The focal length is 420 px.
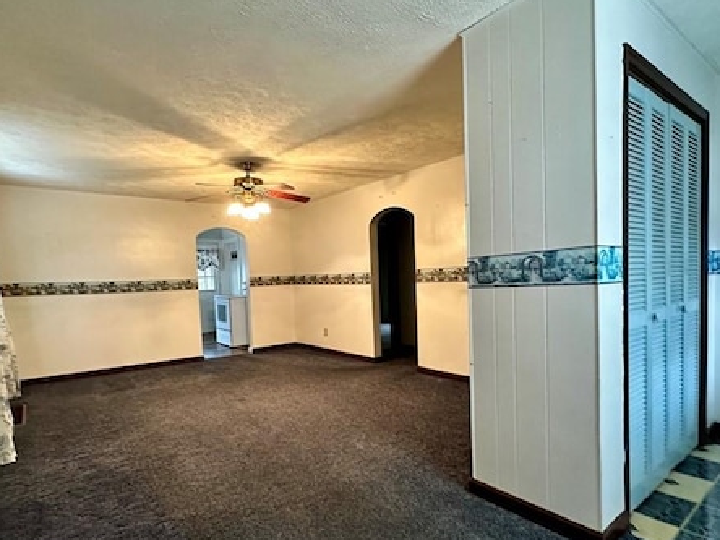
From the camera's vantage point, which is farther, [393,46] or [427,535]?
[393,46]

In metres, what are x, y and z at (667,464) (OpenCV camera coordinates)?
(1.63, 1.04, 2.19)

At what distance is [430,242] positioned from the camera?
15.8ft

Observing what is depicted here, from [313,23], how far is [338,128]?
1.38 m

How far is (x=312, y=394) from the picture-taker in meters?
4.04

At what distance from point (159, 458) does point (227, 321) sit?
472 cm

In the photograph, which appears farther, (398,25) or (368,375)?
(368,375)

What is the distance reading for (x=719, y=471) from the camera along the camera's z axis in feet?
7.36

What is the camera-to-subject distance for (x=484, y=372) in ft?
6.73

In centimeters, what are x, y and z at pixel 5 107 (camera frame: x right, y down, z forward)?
(-233, -105, 282)

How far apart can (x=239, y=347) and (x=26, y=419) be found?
3.55 meters

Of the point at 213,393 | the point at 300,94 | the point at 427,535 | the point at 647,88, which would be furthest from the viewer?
the point at 213,393

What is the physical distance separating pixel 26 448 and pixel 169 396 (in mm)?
1340

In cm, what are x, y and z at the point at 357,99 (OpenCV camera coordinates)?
(-2, -113, 294)

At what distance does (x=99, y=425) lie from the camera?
3284mm

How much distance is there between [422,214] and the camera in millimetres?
4881

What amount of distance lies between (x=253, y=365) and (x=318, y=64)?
4.07m

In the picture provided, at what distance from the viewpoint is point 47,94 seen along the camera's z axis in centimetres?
264

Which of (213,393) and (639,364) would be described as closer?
(639,364)

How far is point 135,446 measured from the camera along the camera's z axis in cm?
282

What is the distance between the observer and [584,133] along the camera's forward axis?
1.72m

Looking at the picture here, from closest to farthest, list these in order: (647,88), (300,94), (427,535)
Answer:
(427,535) → (647,88) → (300,94)

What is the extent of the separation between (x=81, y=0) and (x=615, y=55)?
2202mm
